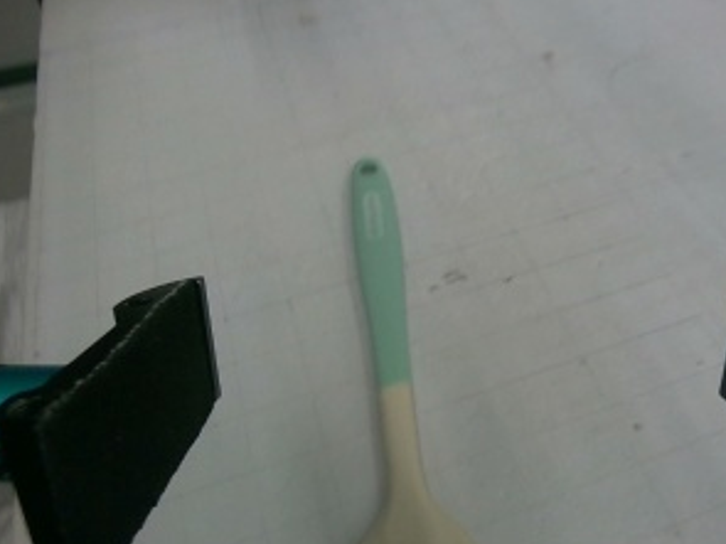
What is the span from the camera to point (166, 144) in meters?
0.255

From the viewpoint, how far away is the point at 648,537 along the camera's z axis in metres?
0.149

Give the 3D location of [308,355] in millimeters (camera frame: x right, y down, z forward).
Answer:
(-19, 29, 191)

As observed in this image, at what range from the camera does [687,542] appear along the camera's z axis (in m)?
0.147

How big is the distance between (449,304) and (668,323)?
7.9cm

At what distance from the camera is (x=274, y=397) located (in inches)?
7.25

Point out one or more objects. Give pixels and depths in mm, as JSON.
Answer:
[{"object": "spoon", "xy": [387, 375], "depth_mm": 182}]

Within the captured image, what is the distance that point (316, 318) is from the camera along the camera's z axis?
198mm

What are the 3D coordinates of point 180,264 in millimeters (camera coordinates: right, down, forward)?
(-71, -3, 218)

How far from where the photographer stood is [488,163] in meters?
0.230

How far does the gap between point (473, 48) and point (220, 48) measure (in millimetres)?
133

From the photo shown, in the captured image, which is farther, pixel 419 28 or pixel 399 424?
pixel 419 28

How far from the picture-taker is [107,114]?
0.270 metres

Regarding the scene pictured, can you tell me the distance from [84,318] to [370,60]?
178 mm

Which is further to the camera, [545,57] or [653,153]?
[545,57]

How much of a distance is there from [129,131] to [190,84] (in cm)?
3.9

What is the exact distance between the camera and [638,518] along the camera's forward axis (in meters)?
0.152

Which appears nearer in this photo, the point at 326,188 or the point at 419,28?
the point at 326,188
